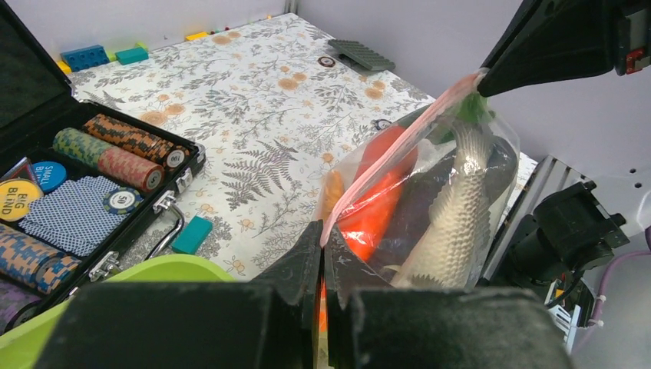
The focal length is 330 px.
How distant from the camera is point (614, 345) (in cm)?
43.2

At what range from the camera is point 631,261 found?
1.747 ft

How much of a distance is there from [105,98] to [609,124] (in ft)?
2.909

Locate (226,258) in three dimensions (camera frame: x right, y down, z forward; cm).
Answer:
(-12.5, 8.7, 40.6)

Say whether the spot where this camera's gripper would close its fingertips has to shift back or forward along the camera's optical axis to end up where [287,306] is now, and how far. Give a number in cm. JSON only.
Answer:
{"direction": "back", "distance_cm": 10.6}

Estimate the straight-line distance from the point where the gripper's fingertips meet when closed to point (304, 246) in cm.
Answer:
4.0

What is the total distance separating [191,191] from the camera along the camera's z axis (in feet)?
1.504

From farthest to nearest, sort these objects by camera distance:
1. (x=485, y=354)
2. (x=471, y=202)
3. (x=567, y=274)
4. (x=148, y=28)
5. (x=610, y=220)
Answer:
1. (x=148, y=28)
2. (x=567, y=274)
3. (x=610, y=220)
4. (x=471, y=202)
5. (x=485, y=354)

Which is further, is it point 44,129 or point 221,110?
point 221,110

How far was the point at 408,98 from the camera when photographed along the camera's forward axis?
0.717 meters

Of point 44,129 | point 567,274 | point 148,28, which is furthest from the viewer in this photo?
point 148,28

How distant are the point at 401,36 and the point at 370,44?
0.088 m

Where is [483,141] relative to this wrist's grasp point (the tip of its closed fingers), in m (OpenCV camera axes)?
(0.111, -0.051, 0.080)

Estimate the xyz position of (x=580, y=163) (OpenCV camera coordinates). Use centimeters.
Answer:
(51.2, -5.0, 65.8)

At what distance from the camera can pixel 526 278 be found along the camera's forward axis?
0.453m

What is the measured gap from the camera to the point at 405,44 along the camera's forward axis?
0.771m

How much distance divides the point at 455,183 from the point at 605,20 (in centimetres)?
12.1

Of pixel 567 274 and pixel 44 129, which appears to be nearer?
pixel 44 129

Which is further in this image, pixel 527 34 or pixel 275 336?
pixel 527 34

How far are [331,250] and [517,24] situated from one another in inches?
8.44

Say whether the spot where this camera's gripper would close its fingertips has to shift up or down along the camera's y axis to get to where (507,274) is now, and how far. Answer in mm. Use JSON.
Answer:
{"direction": "down", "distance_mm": 102}

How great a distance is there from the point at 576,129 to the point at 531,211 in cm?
21.1

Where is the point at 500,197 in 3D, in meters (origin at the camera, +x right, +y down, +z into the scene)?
(0.120, 0.007, 0.226)

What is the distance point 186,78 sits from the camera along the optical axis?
24.31 inches

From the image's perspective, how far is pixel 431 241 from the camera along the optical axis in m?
0.189

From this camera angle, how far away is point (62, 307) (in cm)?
26.6

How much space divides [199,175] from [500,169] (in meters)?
0.396
